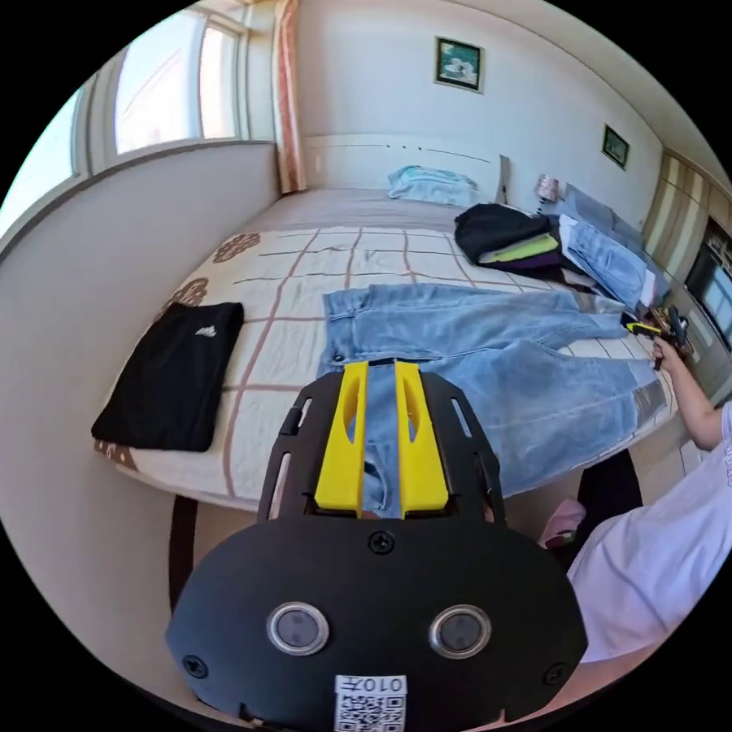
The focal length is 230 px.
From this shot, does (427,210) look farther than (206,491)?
Yes

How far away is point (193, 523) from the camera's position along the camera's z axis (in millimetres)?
706

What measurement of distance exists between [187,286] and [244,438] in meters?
0.693

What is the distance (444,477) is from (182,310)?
682mm

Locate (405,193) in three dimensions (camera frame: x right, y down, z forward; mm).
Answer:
(309, -1380, 1505)

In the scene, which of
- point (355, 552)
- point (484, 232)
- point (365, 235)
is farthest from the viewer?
point (365, 235)

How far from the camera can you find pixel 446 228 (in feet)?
3.364

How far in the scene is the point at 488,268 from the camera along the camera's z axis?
2.403 feet

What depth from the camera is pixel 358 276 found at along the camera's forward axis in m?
0.649

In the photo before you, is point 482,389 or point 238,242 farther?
point 238,242

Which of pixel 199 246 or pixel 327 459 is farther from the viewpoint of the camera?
pixel 199 246

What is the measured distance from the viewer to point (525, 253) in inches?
25.86

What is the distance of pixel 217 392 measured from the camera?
364 mm

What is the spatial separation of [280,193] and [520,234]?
190.7 cm

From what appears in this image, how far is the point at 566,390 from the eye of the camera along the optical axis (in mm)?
362

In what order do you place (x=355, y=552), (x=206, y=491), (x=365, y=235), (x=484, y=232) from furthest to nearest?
1. (x=365, y=235)
2. (x=484, y=232)
3. (x=206, y=491)
4. (x=355, y=552)

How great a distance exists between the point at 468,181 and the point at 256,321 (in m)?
2.337

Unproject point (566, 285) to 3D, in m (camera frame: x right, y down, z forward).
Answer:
(0.860, -0.347, 0.708)

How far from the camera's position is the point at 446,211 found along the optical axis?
51.92 inches

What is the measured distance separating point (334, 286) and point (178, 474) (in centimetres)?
58.4

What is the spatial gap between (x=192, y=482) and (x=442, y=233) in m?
1.277

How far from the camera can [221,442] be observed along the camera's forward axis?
0.331 meters

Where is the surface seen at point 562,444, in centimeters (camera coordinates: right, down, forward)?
(36.4, 14.6, 31.1)
